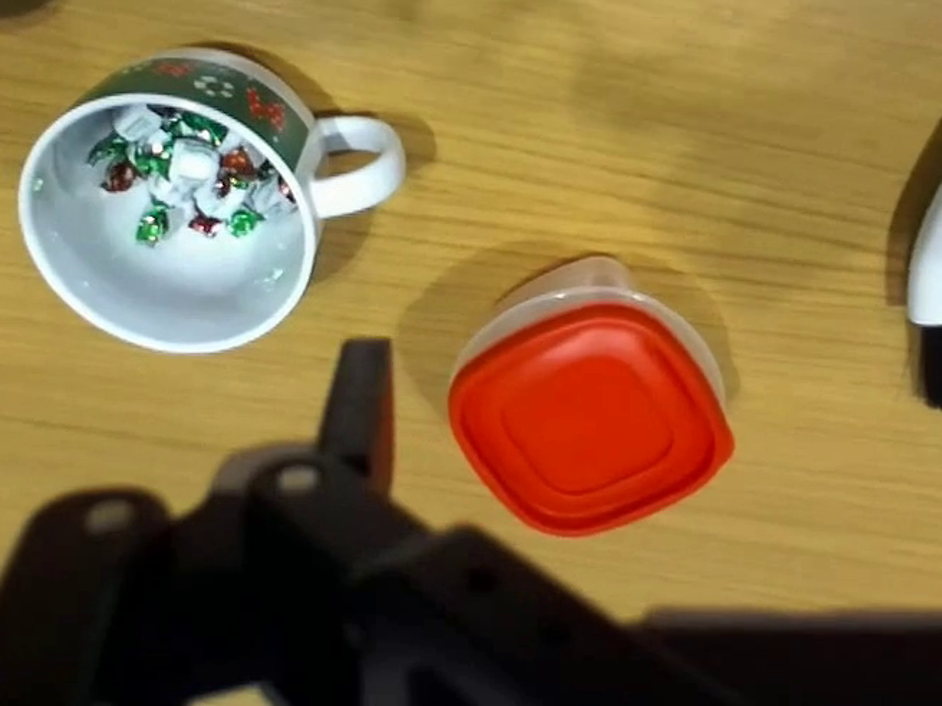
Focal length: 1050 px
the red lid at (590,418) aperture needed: 0.113 m
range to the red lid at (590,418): 0.476 m
